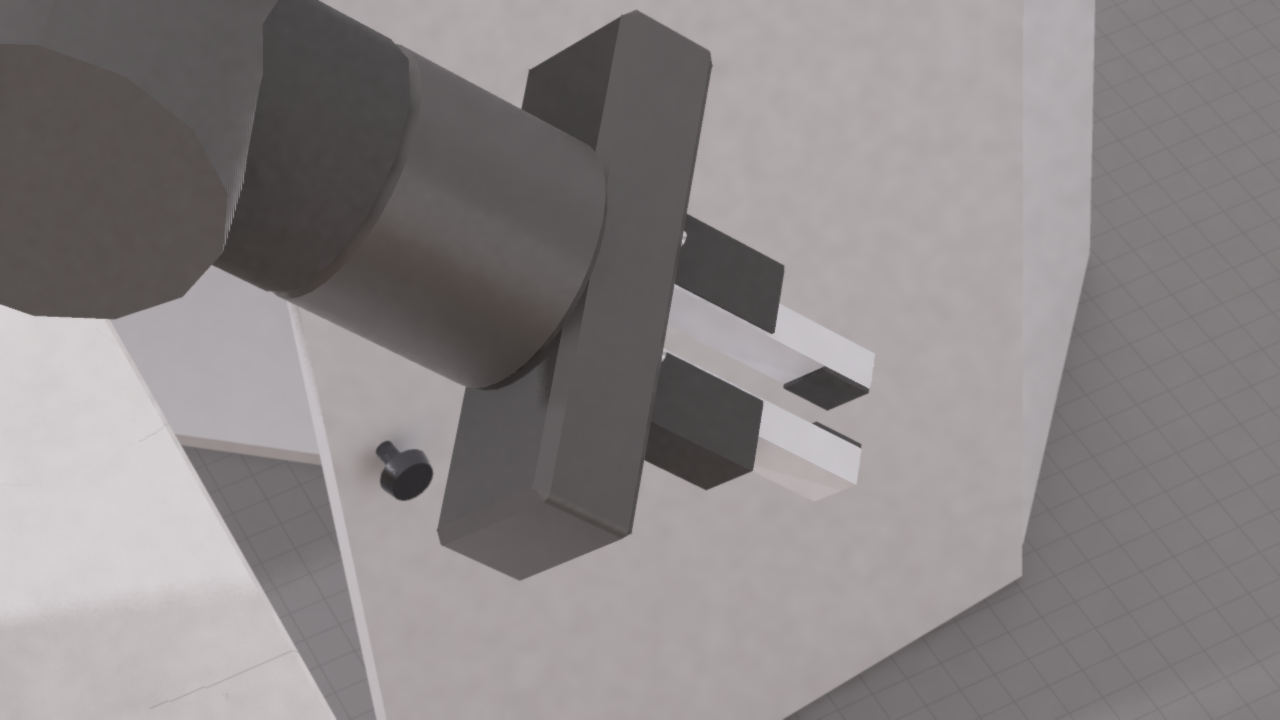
the surface at 466,244 distance from lens: 0.88 m
viewer distance to the surface at 497,576: 1.95 m
the surface at 723,392 depth from viewpoint: 0.94 m
3D dist the surface at 198,439 to the surface at 723,392: 1.48 m
farther from camera (the surface at 831,442 vs the surface at 21,317): the surface at 21,317
lens-to-surface at 198,439 distance: 2.39 m
the surface at 828,419 distance from lens: 2.04 m
